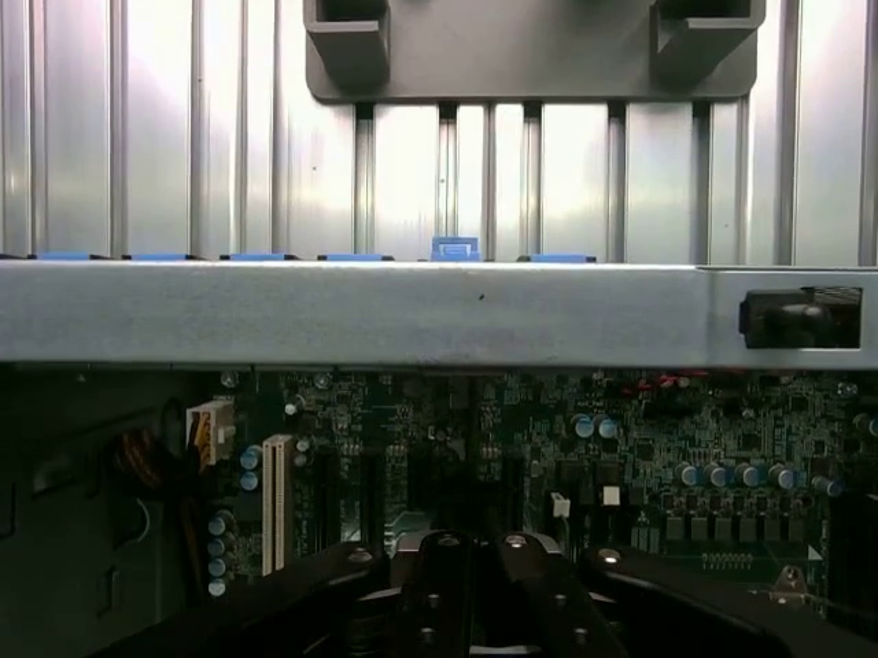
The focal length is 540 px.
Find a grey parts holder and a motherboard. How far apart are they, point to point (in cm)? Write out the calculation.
Grey parts holder: at (379, 51), depth ≈ 23.0 cm
Motherboard: at (711, 472), depth ≈ 23.0 cm
Offset in the image plane ≈ 23.0 cm
Depth offset = 23.0 - 23.0 = 0.0 cm
Straight-line distance = √(offset in the image plane² + depth offset²) = √(23.0² + 0.0²) = 23.0 cm
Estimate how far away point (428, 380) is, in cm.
23.9
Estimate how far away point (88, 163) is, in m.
0.262
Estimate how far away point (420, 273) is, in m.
0.087
